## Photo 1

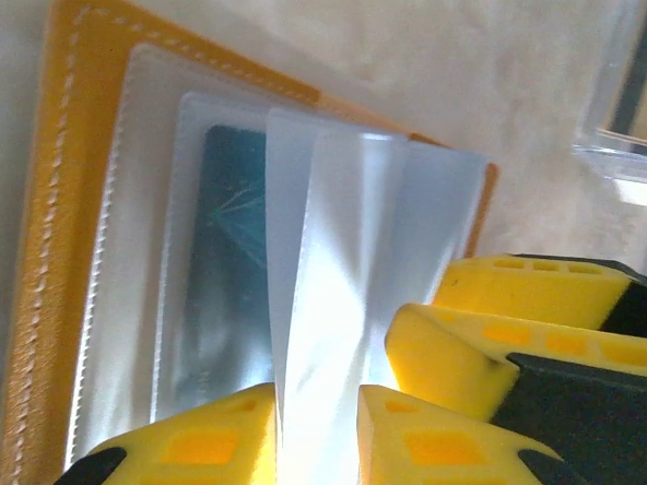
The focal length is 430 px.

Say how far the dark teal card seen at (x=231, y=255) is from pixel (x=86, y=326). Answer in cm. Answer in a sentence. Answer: distance from the dark teal card seen at (x=231, y=255) to pixel (x=86, y=326) is roughly 3.4 cm
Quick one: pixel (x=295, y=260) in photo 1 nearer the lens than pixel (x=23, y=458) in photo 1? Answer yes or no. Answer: no
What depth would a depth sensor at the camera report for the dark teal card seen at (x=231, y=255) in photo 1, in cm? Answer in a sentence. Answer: The dark teal card seen at (x=231, y=255) in photo 1 is at a depth of 10.3 cm.
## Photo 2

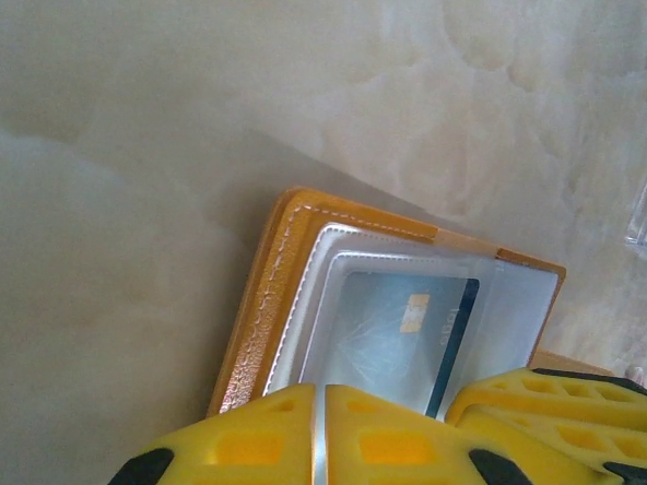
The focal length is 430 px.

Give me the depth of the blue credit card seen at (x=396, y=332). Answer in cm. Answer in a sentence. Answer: Along the camera's viewing axis, the blue credit card seen at (x=396, y=332) is 11.4 cm out.
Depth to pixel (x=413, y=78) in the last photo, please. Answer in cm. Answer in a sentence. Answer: Pixel (x=413, y=78) in the last photo lies at roughly 10.5 cm from the camera.
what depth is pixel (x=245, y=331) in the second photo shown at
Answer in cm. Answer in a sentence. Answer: Pixel (x=245, y=331) in the second photo shown lies at roughly 8.2 cm from the camera.
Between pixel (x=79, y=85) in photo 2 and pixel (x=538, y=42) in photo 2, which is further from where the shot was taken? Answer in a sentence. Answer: Between pixel (x=538, y=42) in photo 2 and pixel (x=79, y=85) in photo 2, the greater distance from the camera belongs to pixel (x=538, y=42) in photo 2.
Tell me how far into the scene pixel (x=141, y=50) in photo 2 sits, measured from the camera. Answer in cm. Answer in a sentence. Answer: Looking through the camera, pixel (x=141, y=50) in photo 2 is about 6.5 cm away.
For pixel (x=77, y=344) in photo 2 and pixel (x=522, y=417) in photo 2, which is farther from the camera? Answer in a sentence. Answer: Comparing pixel (x=522, y=417) in photo 2 and pixel (x=77, y=344) in photo 2, the more distant object is pixel (x=522, y=417) in photo 2.
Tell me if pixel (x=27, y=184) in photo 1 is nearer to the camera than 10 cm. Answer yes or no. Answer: yes
